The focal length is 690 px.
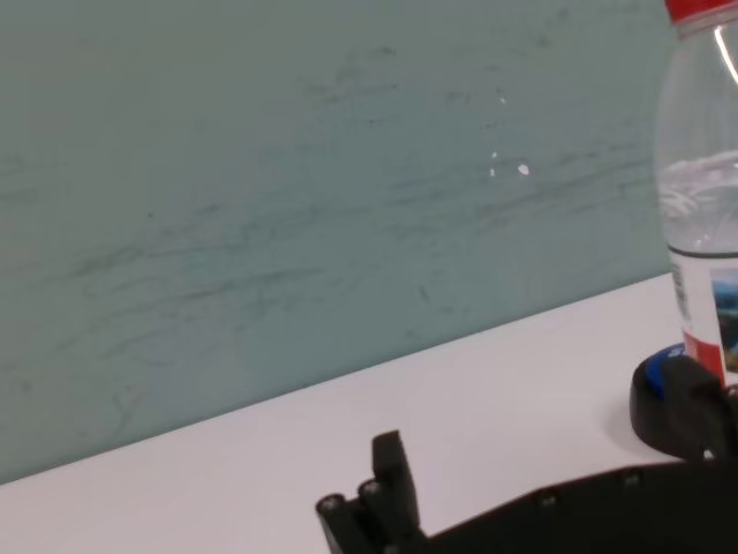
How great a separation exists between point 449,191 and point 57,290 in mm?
308

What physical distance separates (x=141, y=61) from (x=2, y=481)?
33.8cm

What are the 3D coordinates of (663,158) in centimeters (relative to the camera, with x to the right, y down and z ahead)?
(10.9, -5.0, 26.6)

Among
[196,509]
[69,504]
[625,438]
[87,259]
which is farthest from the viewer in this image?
[87,259]

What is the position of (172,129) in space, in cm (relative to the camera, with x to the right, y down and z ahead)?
(-14.9, -11.6, 50.7)

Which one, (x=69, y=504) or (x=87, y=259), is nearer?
(x=69, y=504)

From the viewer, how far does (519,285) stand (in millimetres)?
589

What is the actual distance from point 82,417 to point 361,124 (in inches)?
12.37

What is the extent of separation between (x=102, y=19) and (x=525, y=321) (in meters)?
0.395

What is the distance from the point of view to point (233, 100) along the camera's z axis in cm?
51.0

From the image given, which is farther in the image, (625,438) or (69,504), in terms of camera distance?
(69,504)

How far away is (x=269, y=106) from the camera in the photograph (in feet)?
1.692

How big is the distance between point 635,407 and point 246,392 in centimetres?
31.2

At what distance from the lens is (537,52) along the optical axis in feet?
1.787

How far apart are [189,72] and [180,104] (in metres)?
0.024

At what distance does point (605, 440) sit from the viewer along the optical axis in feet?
1.266

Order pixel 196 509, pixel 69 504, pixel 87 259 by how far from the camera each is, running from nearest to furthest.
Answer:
pixel 196 509
pixel 69 504
pixel 87 259

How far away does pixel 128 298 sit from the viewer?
1.739 ft

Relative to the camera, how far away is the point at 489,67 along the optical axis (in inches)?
21.27

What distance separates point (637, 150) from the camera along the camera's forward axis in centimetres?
58.0

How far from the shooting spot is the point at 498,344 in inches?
21.85

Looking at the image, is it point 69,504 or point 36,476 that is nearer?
point 69,504

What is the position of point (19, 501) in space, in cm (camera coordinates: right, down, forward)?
(-26.1, 15.4, 50.8)
